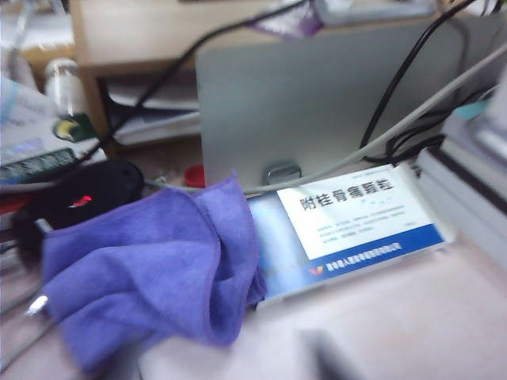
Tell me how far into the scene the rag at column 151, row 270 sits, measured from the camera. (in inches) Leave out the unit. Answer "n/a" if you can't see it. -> 10.5
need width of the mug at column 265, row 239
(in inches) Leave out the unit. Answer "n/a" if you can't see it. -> n/a
